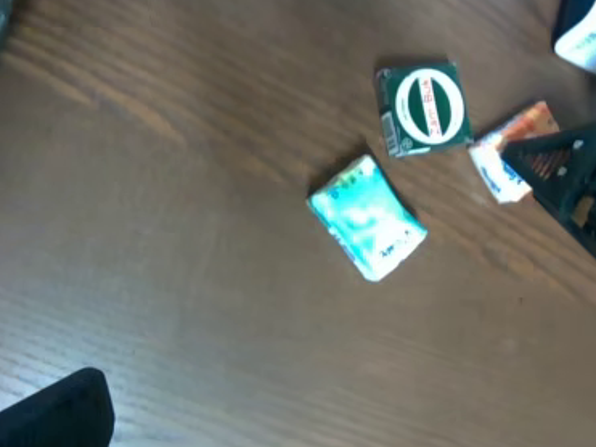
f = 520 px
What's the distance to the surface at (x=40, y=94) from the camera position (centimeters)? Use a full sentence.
The estimated depth of the surface at (x=40, y=94) from the camera is 35.0 centimeters.
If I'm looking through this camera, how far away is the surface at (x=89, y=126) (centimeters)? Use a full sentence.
The camera sees the surface at (x=89, y=126) at a depth of 35.5 centimeters.
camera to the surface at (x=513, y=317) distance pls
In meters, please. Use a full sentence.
The distance between the lens and the surface at (x=513, y=317) is 0.414 meters.
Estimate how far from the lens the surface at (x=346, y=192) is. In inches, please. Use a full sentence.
The z-distance from the camera to the surface at (x=346, y=192) is 14.0 inches.
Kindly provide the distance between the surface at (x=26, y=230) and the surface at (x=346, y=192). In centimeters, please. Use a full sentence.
Taking depth into account, the surface at (x=26, y=230) and the surface at (x=346, y=192) are 20.3 centimeters apart.
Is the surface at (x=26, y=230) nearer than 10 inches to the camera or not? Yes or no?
no
